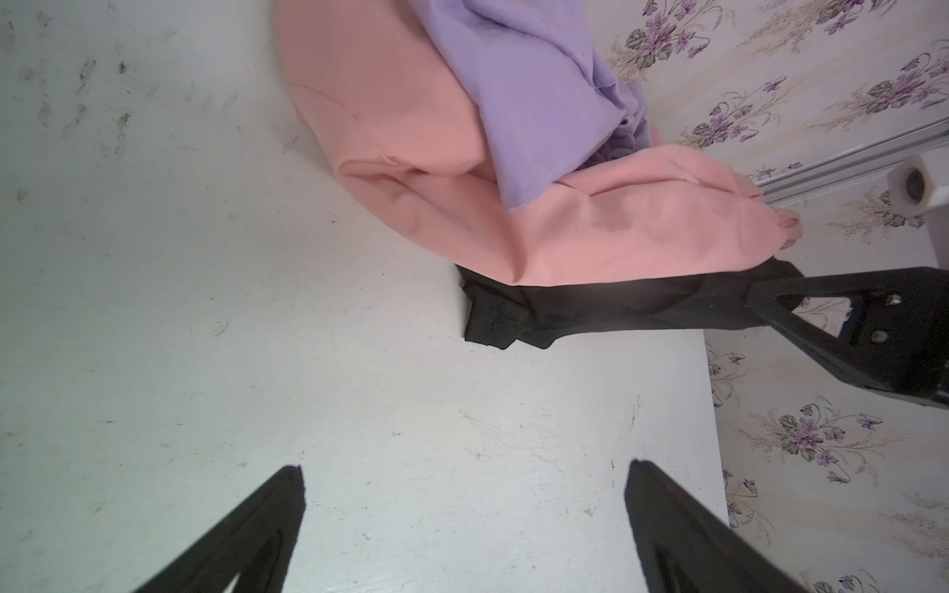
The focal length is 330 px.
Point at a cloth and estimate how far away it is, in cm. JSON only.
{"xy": [529, 314], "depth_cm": 29.6}
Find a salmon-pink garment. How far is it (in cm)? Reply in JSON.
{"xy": [657, 213], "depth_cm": 20.6}
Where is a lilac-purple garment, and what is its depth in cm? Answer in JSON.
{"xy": [551, 100], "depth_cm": 18.9}
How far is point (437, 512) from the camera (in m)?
0.241
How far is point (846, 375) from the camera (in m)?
0.207
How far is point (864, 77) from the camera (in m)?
0.458
